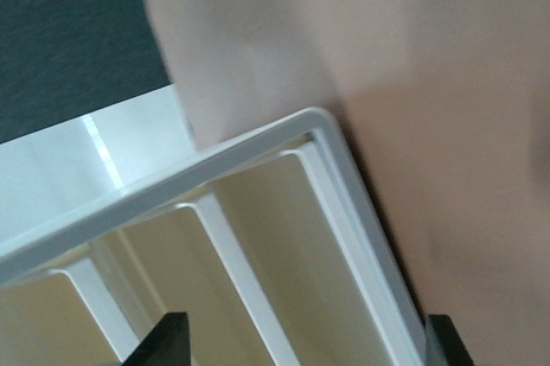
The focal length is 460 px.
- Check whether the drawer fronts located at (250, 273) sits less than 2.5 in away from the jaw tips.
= no
